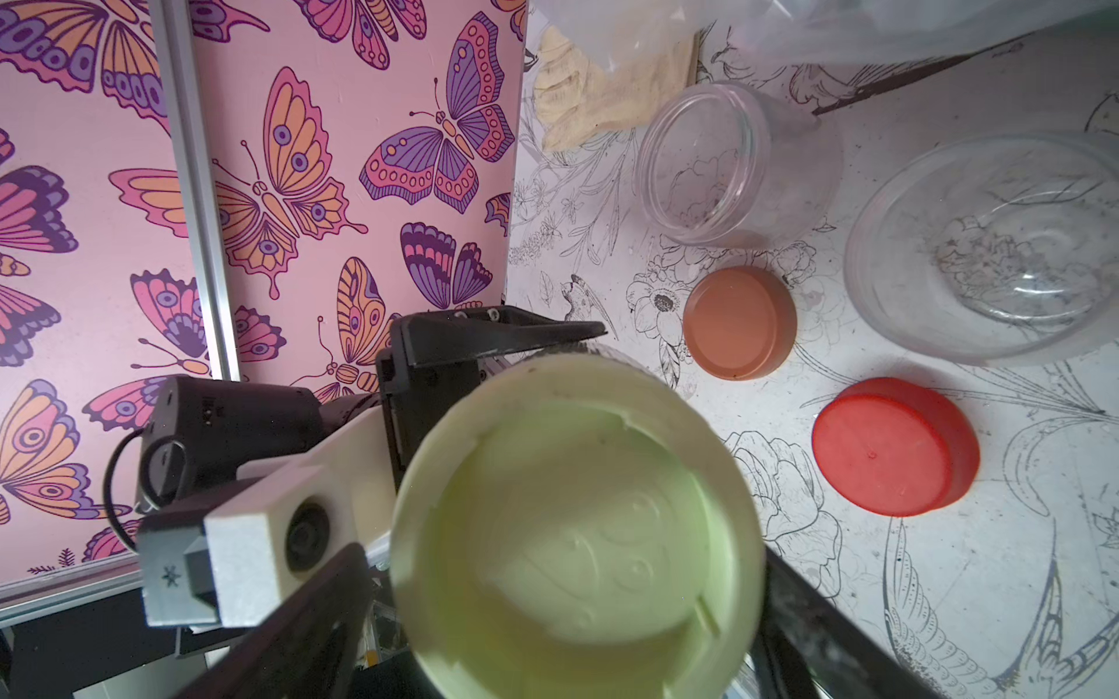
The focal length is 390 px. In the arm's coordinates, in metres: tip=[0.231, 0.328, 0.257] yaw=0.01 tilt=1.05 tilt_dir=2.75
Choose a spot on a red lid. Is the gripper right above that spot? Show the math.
Red lid: pixel (895, 445)
Spot straight below the gripper: (552, 567)
Gap right in the image ≈ -0.001 m
Gap up in the image ≈ -0.014 m, ignoring height (the point only appears above the landing spot because of the viewpoint)
Image right, in the arm's axes = (cos(yaw), sin(yaw)) = (cos(0.01), sin(0.01)) = (1.000, 0.010)
Image up, in the arm's axes = (-sin(yaw), cos(yaw)) = (-0.010, 1.000)
Move = gap right * image right + gap up * image up = -0.001 * (1.000, 0.010) + (-0.014) * (-0.010, 1.000) = (-0.001, -0.014) m
Goal = tip + move = (0.231, 0.328) + (-0.001, -0.014) = (0.230, 0.314) m
Distance to move = sqrt((-0.001)^2 + (-0.014)^2) = 0.014 m
Lined up (within 0.02 m)? 0.014 < 0.02, so yes
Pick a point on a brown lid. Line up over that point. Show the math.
Brown lid: pixel (740, 311)
Spot straight below the gripper: (552, 567)
Gap right in the image ≈ -0.101 m, ignoring height (the point only appears right of the landing spot because of the viewpoint)
Gap up in the image ≈ 0.050 m
Image right, in the arm's axes = (cos(yaw), sin(yaw)) = (cos(0.01), sin(0.01)) = (1.000, 0.010)
Image up, in the arm's axes = (-sin(yaw), cos(yaw)) = (-0.010, 1.000)
Move = gap right * image right + gap up * image up = -0.101 * (1.000, 0.010) + 0.050 * (-0.010, 1.000) = (-0.102, 0.049) m
Goal = tip + move = (0.231, 0.328) + (-0.102, 0.049) = (0.129, 0.377) m
Distance to move = sqrt((-0.102)^2 + 0.049^2) = 0.113 m
Lined up already (within 0.02 m)? 0.113 >= 0.02, so no
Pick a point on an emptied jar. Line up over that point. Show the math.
Emptied jar: pixel (740, 161)
Spot straight below the gripper: (552, 567)
Gap right in the image ≈ -0.050 m, ignoring height (the point only appears right of the landing spot because of the viewpoint)
Gap up in the image ≈ 0.124 m
Image right, in the arm's axes = (cos(yaw), sin(yaw)) = (cos(0.01), sin(0.01)) = (1.000, 0.010)
Image up, in the arm's axes = (-sin(yaw), cos(yaw)) = (-0.010, 1.000)
Move = gap right * image right + gap up * image up = -0.050 * (1.000, 0.010) + 0.124 * (-0.010, 1.000) = (-0.051, 0.123) m
Goal = tip + move = (0.231, 0.328) + (-0.051, 0.123) = (0.180, 0.451) m
Distance to move = sqrt((-0.051)^2 + 0.123^2) = 0.133 m
Lined up already (within 0.02 m)? 0.133 >= 0.02, so no
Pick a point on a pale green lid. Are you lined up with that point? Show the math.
Pale green lid: pixel (580, 549)
Spot straight below the gripper: (552, 567)
Gap right in the image ≈ 0.010 m
Gap up in the image ≈ 0.010 m
Image right, in the arm's axes = (cos(yaw), sin(yaw)) = (cos(0.01), sin(0.01)) = (1.000, 0.010)
Image up, in the arm's axes = (-sin(yaw), cos(yaw)) = (-0.010, 1.000)
Move = gap right * image right + gap up * image up = 0.010 * (1.000, 0.010) + 0.010 * (-0.010, 1.000) = (0.010, 0.010) m
Goal = tip + move = (0.231, 0.328) + (0.010, 0.010) = (0.241, 0.338) m
Distance to move = sqrt(0.010^2 + 0.010^2) = 0.014 m
Lined up (within 0.02 m)? 0.014 < 0.02, so yes
